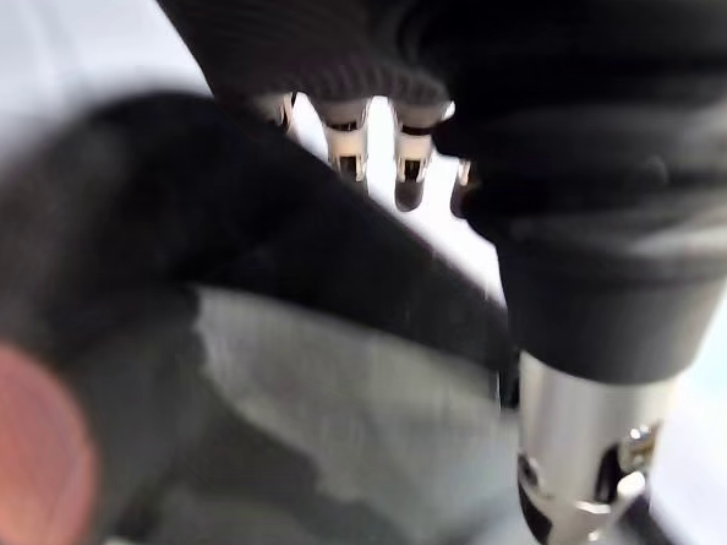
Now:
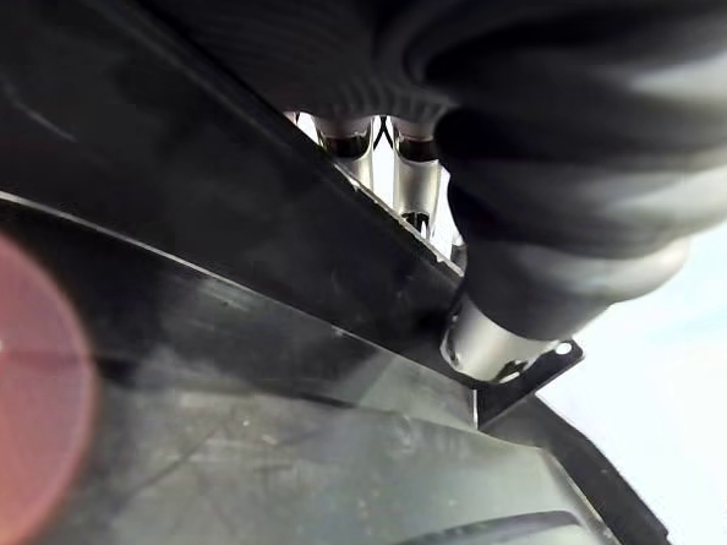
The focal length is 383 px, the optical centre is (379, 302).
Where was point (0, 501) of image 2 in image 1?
out of view
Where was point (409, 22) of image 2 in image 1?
on the gripper
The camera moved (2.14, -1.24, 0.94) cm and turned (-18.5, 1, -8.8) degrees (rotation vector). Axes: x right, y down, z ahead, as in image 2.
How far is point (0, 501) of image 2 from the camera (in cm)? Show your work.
Same point in image 1: out of view, so can't triangulate
Depth ≈ 6.3 cm
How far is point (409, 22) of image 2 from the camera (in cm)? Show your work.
Same point in image 1: it moves with the camera, so can't triangulate
Depth ≈ 5.2 cm
